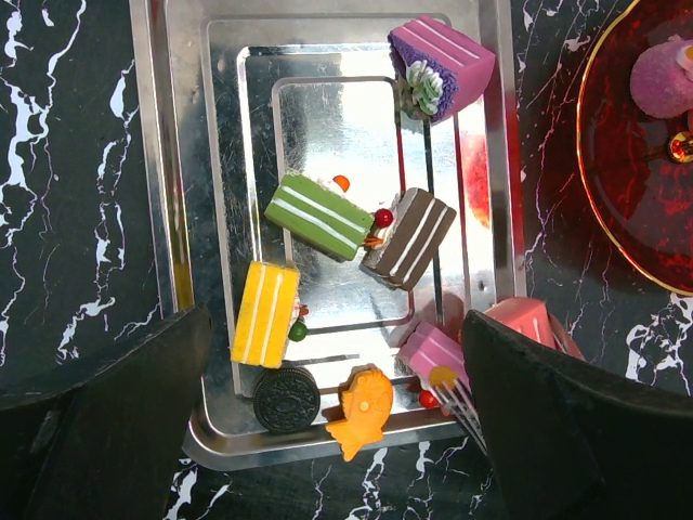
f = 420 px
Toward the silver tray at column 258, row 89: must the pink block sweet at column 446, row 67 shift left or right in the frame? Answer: Left.
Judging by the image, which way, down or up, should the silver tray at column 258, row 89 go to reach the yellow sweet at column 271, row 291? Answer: Down.
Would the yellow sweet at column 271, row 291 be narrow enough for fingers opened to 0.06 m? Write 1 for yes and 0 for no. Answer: 1
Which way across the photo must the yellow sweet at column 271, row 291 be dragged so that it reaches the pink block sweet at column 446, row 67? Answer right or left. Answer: Right.
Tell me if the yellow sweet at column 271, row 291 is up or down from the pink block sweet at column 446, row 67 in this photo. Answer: Down.
